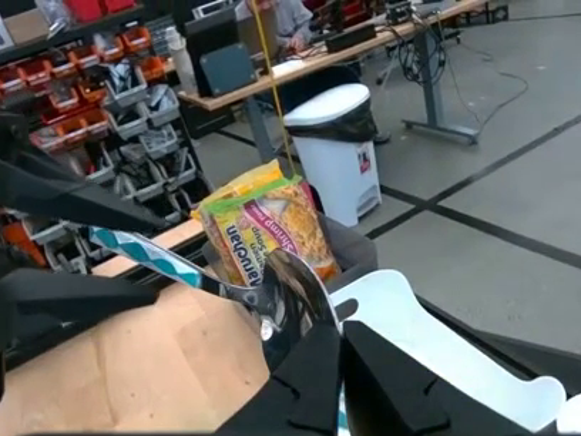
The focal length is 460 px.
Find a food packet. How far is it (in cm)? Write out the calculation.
Location: (257, 215)
Opposite edges: (221, 257), (315, 212)
Apparent size = √((315 − 221)² + (257 − 212)²) = 104 px
Actual size ≈ 11.9 cm
Depth = focal length × actual size / apparent size = 460 × 11.9 / 104 = 52.6 cm
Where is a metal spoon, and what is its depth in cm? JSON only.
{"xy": [292, 278], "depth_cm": 13.0}
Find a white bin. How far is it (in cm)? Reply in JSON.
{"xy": [339, 163], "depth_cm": 217.0}
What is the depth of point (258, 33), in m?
2.14
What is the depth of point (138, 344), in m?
0.57
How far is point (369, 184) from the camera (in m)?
2.31
